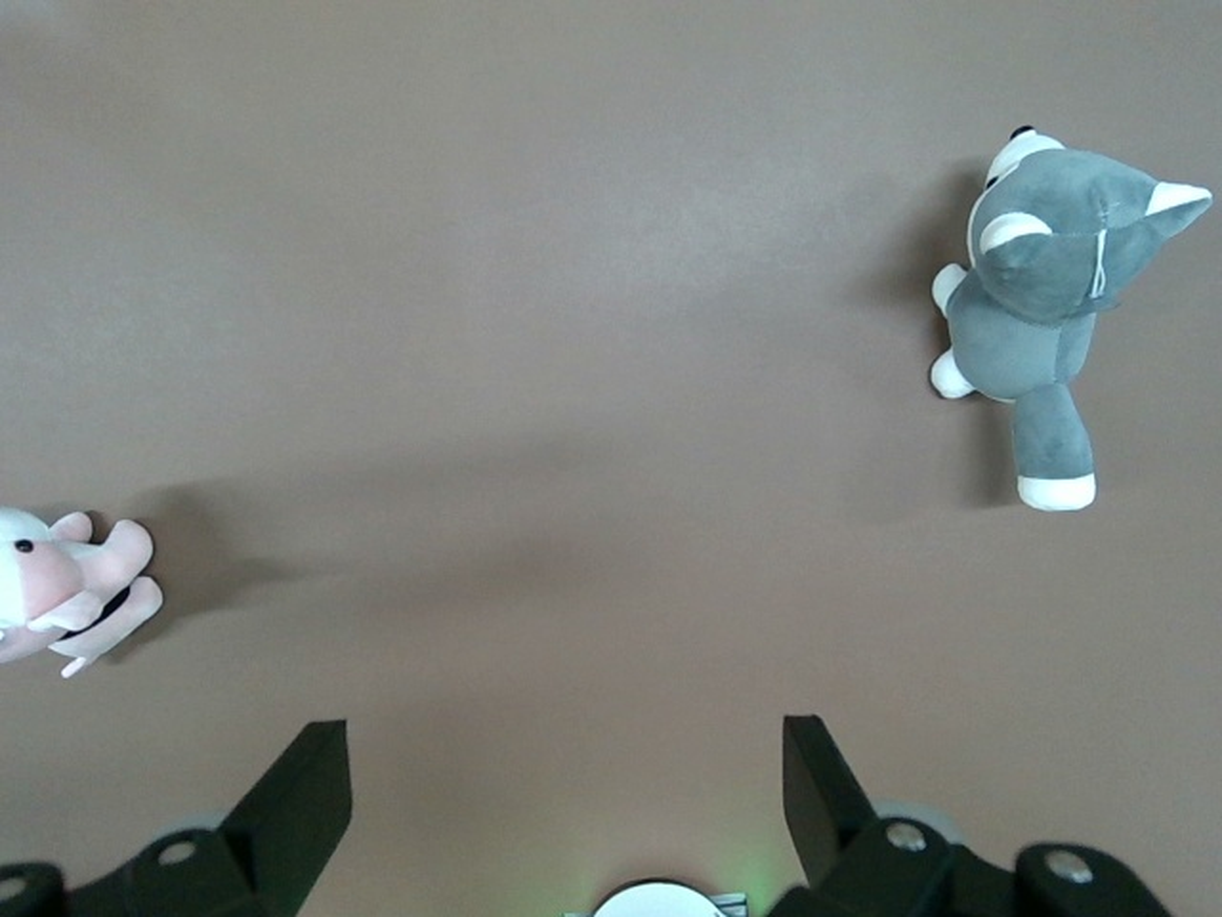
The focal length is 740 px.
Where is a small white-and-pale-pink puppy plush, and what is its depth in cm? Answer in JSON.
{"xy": [62, 581], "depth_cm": 55.0}
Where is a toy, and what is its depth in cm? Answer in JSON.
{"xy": [1066, 224], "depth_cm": 46.7}
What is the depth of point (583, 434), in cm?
64.7
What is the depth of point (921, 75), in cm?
59.3
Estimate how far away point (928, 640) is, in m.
0.68
